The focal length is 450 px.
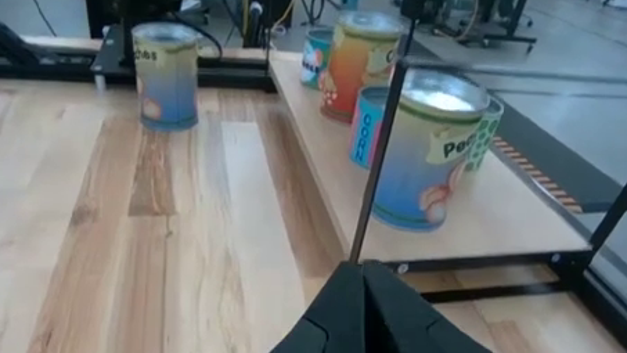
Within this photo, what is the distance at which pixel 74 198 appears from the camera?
0.386m

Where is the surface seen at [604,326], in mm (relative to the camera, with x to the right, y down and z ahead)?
(223, 115, 336)

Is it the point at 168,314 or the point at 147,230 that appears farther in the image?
the point at 147,230

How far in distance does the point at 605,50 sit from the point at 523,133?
2.459 metres

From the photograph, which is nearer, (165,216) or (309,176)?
(165,216)

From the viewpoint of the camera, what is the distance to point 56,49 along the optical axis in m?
0.643

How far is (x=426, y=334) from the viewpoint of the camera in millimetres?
67

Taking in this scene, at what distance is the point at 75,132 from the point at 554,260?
0.478 meters

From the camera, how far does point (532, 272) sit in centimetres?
36.9

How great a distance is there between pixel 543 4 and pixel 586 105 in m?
1.976

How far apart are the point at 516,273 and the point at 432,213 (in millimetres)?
111

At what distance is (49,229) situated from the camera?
349 millimetres

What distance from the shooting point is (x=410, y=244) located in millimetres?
323

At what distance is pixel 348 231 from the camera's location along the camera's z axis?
0.326 metres

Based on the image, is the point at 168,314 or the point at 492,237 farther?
the point at 492,237

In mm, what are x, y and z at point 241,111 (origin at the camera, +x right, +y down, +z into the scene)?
(-92, -82, 582)

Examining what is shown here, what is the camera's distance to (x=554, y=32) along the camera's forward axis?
4.598 m

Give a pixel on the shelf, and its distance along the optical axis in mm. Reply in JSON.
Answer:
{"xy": [485, 238], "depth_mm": 343}
